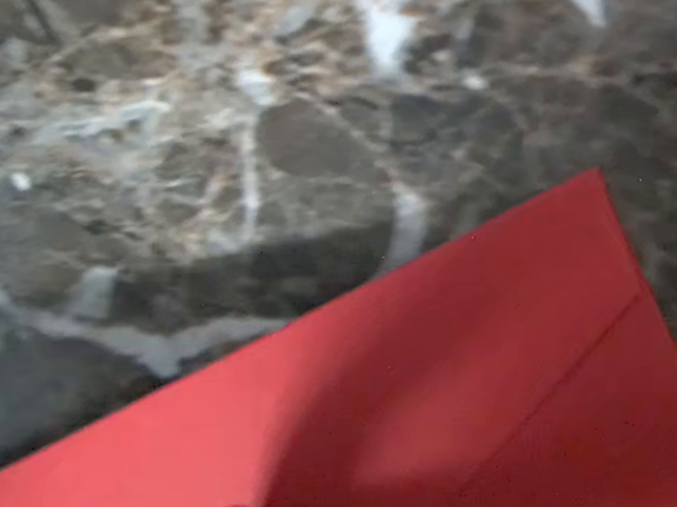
(1) Where along the depth axis is the envelope at (494,414), counting from the camera? No need to be exact.
Solution: 0.10 m
(2) In the actual world, the spot at (365,105) is how far from the envelope at (494,414)? No need to be exact.
Solution: 0.05 m
(3) what is distance of the spot at (365,105) to the camera
No need to be exact.
Solution: 0.11 m
(4) How far is the spot at (670,77) from where the picture was taken? No need to be exact.
Solution: 0.09 m
(5) distance from camera to the spot at (82,121)? No need to be exact.
Solution: 0.14 m
